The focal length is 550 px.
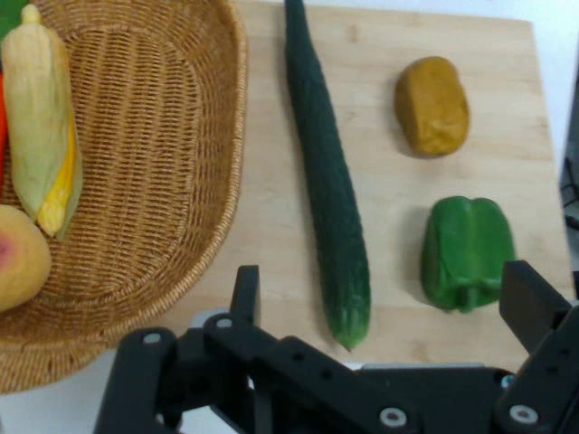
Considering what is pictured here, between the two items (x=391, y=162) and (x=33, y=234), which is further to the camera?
(x=391, y=162)

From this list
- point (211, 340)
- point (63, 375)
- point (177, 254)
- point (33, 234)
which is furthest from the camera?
point (177, 254)

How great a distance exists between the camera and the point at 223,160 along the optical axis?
46.1 cm

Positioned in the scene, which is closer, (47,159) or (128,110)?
(47,159)

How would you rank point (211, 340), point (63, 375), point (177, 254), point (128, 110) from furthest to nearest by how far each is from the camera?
1. point (128, 110)
2. point (177, 254)
3. point (63, 375)
4. point (211, 340)

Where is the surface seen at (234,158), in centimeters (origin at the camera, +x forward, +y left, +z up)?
(40.9, 4.1, 4.3)

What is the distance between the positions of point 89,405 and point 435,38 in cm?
46.5

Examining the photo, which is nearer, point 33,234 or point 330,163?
point 33,234

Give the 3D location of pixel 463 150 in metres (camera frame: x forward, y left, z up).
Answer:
(0.515, -0.162, 0.062)

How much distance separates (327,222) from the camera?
443 millimetres

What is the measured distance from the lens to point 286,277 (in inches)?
17.97

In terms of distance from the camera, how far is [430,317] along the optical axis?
451mm

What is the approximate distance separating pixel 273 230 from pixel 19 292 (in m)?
0.199

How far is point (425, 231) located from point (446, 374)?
0.351 meters

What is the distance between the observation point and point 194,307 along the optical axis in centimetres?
44.2

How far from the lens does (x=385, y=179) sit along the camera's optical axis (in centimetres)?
49.8

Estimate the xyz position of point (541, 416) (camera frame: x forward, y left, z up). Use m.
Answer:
(0.093, -0.042, -0.034)

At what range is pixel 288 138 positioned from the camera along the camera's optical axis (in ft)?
1.668

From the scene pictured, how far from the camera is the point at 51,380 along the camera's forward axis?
0.346 meters

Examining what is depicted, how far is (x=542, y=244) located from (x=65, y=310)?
0.402 m

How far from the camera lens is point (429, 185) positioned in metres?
0.498

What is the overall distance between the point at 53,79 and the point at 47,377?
0.243 meters

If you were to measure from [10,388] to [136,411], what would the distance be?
28.8cm
